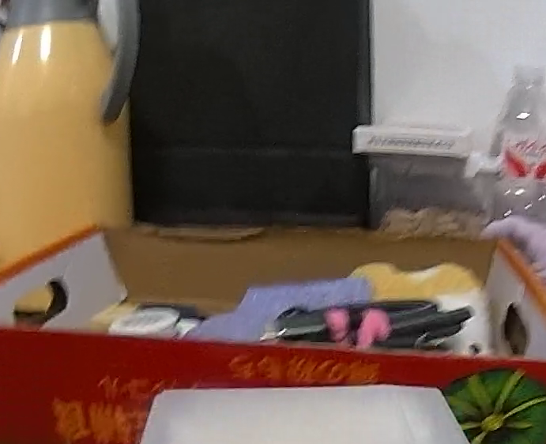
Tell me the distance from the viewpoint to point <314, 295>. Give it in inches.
15.0

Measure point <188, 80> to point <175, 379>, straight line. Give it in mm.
409

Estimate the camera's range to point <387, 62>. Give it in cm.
63.1

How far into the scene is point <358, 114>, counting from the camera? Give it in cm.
53.0

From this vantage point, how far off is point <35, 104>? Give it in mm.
455

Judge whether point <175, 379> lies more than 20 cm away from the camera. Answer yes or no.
Yes

